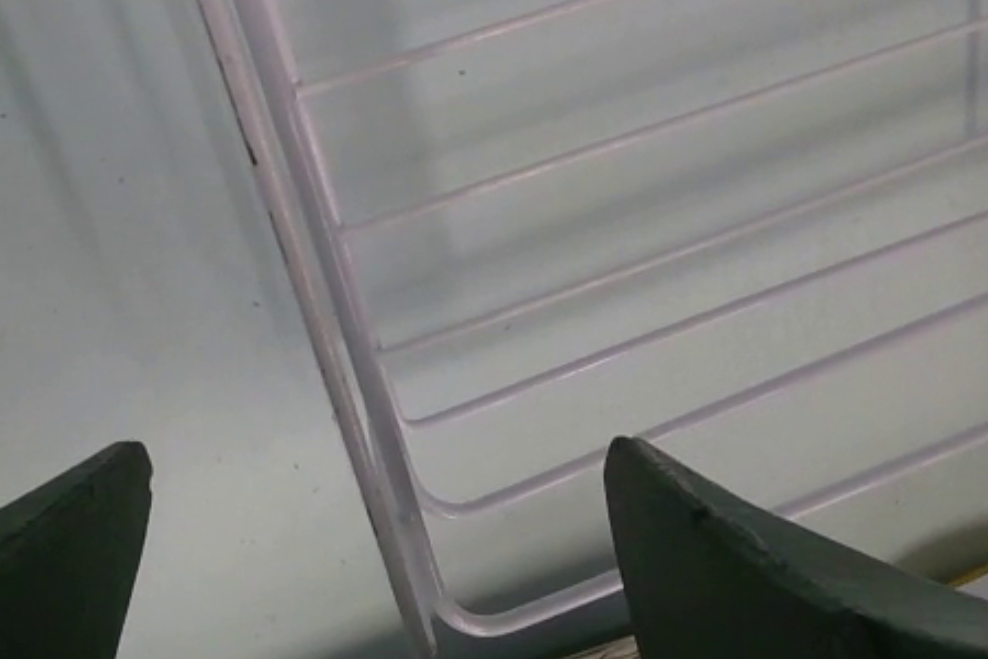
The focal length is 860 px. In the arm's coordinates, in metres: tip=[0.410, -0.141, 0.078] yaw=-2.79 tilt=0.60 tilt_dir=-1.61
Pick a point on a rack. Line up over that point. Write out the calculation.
Rack: pixel (721, 192)
Going straight down, the gripper lands at: (318, 338)
Error right in the picture: about 0.108 m
Error up in the picture: about 0.030 m
Picture right, in the arm's axes = (cos(yaw), sin(yaw)) = (cos(-2.79), sin(-2.79)) = (-0.939, -0.344)
Picture up, in the arm's axes = (-sin(yaw), cos(yaw)) = (0.344, -0.939)
Move = error right * picture right + error up * picture up = 0.108 * (-0.939, -0.344) + 0.030 * (0.344, -0.939) = (-0.091, -0.065) m
Target = tip + move = (0.410, -0.141) + (-0.091, -0.065) = (0.319, -0.206) m
Length of the move = sqrt((-0.091)^2 + (-0.065)^2) = 0.112 m
Lined up before moving (within 0.02 m)? 0.112 >= 0.02, so no
